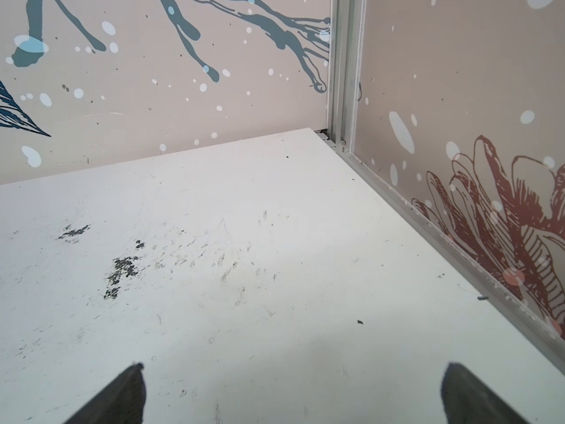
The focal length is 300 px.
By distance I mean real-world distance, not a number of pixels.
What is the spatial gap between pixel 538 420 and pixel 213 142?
470 mm

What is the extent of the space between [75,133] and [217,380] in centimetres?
38.9

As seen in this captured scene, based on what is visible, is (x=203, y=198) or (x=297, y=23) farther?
(x=297, y=23)

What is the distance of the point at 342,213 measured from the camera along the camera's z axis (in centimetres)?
33.4

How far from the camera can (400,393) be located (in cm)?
19.1

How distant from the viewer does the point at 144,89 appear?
0.43m

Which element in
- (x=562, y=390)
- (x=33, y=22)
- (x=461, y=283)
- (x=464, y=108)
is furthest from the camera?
(x=33, y=22)

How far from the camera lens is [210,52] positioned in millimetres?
428

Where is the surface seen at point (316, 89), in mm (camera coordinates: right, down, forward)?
(58, -192, 501)

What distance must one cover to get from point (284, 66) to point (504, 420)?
477mm

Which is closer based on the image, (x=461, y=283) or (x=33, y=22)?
(x=461, y=283)

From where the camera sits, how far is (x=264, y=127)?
507mm

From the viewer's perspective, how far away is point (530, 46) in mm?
220

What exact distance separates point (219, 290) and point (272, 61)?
34.2cm

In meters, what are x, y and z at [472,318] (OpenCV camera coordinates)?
(0.148, 0.077, 0.228)

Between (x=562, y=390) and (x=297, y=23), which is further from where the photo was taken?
(x=297, y=23)

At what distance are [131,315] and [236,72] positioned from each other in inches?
13.59

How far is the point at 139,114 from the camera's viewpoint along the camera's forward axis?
0.44 metres

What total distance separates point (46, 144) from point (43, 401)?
1.122 ft

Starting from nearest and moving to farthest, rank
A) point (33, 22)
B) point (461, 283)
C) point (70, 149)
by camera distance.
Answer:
1. point (461, 283)
2. point (33, 22)
3. point (70, 149)

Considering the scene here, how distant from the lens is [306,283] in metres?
0.26

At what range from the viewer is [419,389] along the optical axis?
192mm

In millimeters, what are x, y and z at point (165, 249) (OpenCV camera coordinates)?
(-116, 34, 303)
